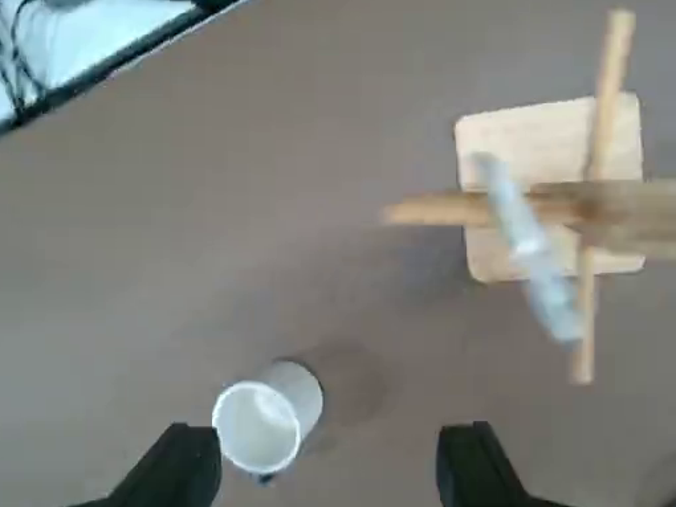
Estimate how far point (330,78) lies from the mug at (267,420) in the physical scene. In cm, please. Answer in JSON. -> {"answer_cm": 37.6}
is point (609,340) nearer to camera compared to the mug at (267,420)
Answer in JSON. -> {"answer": true}
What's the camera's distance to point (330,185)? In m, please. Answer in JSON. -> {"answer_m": 0.538}
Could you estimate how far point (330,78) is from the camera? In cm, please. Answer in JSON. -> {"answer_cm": 52.5}
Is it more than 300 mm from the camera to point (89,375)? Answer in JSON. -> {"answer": true}
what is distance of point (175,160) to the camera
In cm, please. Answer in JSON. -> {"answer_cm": 58.9}
